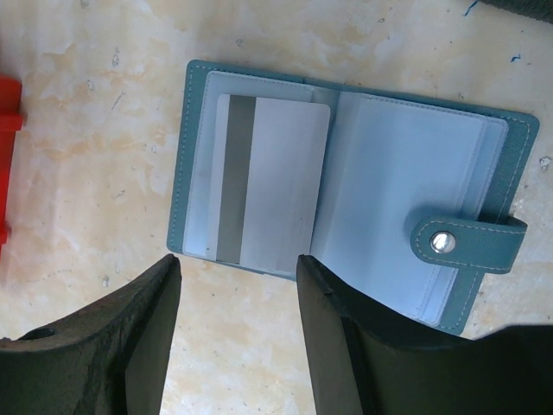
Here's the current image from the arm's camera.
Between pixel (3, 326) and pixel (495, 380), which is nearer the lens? pixel (495, 380)
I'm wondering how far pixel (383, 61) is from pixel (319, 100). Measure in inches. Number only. 1.3
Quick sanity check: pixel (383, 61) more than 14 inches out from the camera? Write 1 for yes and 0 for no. 0
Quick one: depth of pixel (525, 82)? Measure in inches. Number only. 6.3
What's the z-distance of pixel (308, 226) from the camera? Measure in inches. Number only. 7.4
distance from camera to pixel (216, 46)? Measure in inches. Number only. 7.6
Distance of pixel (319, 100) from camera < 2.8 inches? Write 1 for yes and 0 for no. 0
